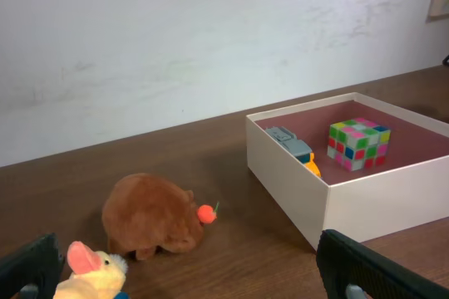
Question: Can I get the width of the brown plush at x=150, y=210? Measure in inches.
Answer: Just about 4.1 in.

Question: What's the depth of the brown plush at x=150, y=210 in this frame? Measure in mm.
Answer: Maybe 283 mm.

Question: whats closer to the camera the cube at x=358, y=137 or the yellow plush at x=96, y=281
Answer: The yellow plush, I think.

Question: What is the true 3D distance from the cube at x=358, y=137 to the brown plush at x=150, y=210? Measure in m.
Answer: They're about 0.305 m apart.

